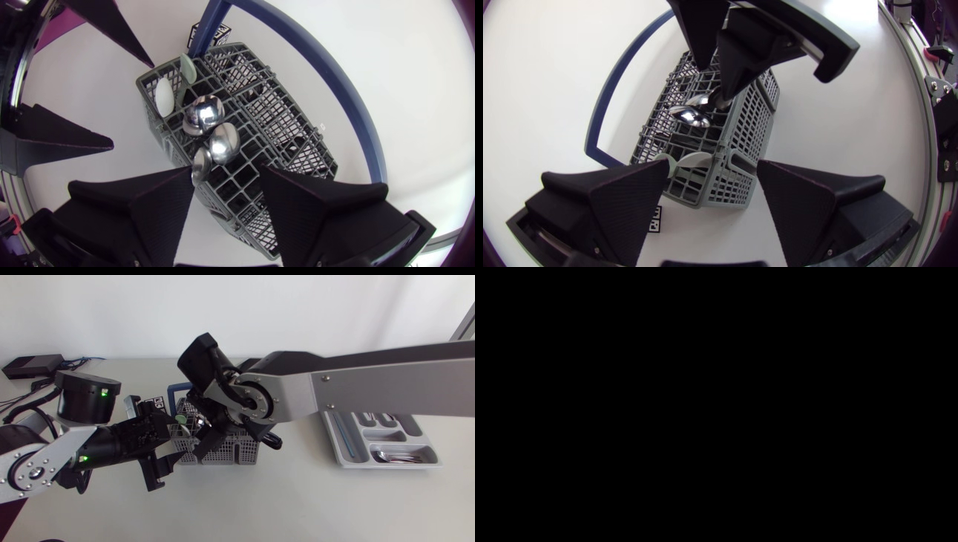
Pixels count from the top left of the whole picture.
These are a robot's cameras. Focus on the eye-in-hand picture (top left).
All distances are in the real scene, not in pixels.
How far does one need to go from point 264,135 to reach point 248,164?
34 millimetres

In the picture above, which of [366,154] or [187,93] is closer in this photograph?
[366,154]

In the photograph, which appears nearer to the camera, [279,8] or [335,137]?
[335,137]

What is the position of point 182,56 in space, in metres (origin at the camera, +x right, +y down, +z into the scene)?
(-0.040, -0.058, 0.129)

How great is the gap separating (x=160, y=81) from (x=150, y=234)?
98 mm

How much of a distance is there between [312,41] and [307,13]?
0.596m

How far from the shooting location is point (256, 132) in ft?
0.523

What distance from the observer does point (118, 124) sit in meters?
0.222

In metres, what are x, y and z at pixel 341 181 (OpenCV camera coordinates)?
(0.286, 0.145, 0.350)

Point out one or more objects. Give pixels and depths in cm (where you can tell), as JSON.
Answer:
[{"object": "shiny spoons", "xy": [223, 143], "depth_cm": 12.0}, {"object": "basket", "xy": [282, 121]}]

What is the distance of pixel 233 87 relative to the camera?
175 millimetres

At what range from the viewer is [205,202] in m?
0.197

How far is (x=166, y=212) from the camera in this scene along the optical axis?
71mm

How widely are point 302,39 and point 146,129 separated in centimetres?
23.8

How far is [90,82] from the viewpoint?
0.222 m

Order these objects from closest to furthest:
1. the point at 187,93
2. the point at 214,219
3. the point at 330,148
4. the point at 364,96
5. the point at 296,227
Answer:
the point at 296,227
the point at 187,93
the point at 214,219
the point at 330,148
the point at 364,96

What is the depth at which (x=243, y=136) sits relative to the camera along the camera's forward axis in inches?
6.11

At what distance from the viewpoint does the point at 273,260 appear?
115mm
